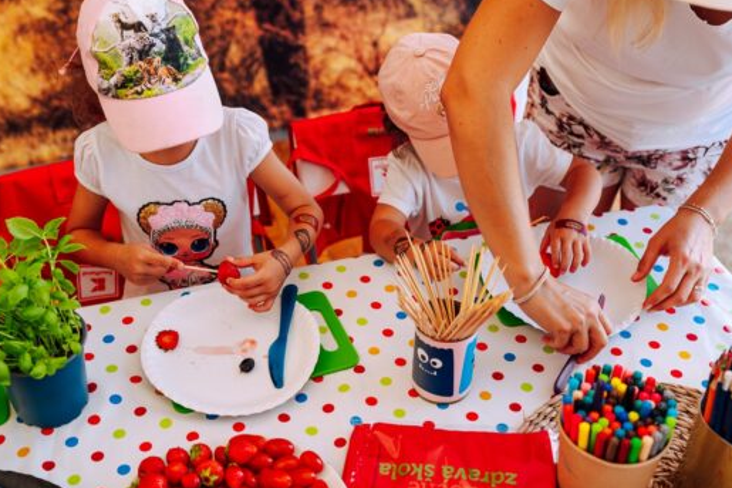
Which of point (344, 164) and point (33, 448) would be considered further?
point (344, 164)

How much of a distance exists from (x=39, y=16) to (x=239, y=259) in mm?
2058

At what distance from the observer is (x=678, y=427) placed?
1147 millimetres

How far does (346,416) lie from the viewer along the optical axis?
118 centimetres

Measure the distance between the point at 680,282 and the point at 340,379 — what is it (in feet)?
1.88

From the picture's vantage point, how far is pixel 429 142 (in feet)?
5.37

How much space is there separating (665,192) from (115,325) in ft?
4.02

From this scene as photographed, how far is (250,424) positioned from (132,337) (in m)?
0.29

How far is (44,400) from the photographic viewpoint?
1108 millimetres

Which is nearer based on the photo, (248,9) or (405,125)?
(405,125)

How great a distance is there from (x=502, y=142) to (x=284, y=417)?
0.54 m

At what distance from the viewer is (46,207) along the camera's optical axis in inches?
66.7

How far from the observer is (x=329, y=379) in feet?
4.07

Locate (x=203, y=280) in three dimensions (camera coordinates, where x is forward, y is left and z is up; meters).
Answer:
(1.70, 0.34, -0.08)

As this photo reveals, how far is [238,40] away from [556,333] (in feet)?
7.80

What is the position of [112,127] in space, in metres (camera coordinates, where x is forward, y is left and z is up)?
(1.42, 0.45, 0.21)

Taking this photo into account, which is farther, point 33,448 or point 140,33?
point 140,33

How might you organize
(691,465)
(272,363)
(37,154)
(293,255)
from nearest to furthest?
(691,465), (272,363), (293,255), (37,154)

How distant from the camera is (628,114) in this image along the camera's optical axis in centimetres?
165

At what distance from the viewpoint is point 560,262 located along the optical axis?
142 cm

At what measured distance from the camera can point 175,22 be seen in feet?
4.43

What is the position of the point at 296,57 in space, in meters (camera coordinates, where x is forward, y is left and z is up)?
(3.36, 0.29, 0.78)

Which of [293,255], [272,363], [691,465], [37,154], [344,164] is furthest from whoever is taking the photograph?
[37,154]
